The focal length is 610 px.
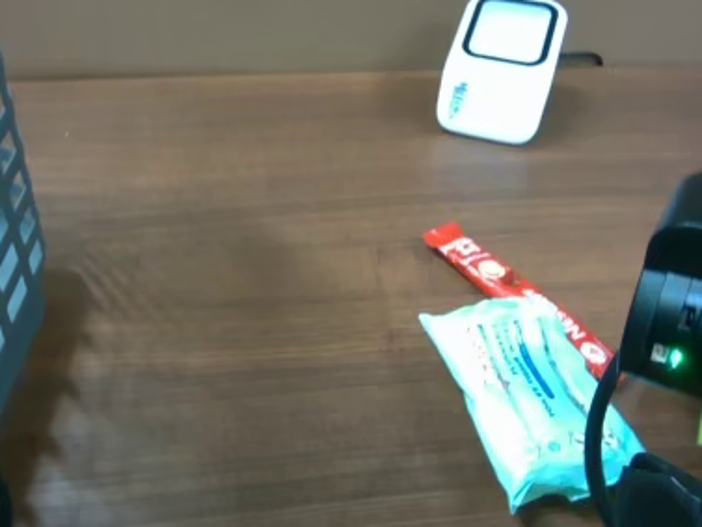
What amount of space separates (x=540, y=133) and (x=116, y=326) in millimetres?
403

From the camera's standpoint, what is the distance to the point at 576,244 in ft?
1.457

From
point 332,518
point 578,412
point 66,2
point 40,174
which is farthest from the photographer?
point 66,2

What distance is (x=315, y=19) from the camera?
1.981 feet

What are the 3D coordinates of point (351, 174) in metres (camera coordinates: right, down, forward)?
(-0.001, -0.073, 0.500)

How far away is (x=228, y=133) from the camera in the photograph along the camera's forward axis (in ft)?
1.777

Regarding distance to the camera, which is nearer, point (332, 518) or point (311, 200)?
point (332, 518)

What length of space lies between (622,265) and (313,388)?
23.9 centimetres

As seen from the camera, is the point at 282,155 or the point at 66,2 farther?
the point at 66,2

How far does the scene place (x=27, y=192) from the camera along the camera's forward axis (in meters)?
0.322

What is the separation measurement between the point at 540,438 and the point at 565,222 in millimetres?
216

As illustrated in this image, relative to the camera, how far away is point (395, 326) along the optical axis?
378 mm

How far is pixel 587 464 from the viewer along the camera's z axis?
0.935 feet

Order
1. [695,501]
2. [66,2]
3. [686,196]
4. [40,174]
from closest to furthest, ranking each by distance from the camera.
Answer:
[695,501]
[686,196]
[40,174]
[66,2]

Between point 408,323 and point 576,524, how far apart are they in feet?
0.476

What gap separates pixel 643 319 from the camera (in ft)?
0.617

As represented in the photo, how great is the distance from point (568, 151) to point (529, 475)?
34.1cm

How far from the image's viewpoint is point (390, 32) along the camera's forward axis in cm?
62.1

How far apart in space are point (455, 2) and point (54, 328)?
48.1 cm

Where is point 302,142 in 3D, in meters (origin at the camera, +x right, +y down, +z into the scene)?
(-0.043, -0.107, 0.535)

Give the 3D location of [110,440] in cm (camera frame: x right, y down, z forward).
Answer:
(-12.7, 9.3, 31.0)

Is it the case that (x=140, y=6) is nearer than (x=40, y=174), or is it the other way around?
(x=40, y=174)

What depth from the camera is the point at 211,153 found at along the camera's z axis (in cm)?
51.5
